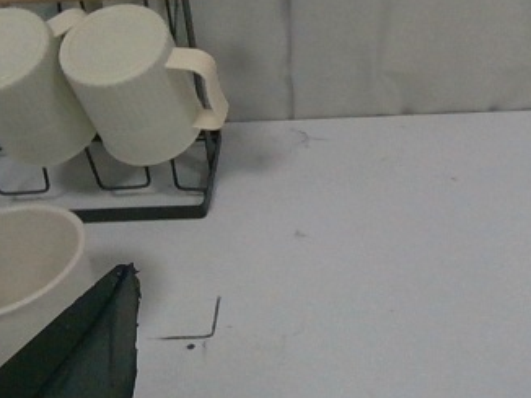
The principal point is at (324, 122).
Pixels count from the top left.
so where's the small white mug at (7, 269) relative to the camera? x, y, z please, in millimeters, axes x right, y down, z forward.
[-202, 94, 410]
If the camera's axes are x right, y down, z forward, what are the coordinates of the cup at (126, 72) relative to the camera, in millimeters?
[-129, -32, 421]
